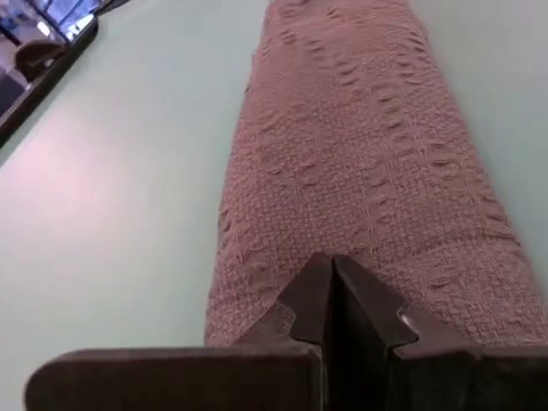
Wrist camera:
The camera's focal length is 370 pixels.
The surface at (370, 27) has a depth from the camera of 6.8 inches.
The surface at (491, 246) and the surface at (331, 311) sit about 1.9 inches from each other.
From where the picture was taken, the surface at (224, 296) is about 4.5 inches away.
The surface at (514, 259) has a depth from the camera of 3.6 inches.
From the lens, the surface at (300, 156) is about 5.2 inches away.
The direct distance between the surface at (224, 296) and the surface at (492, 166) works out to 3.8 inches.
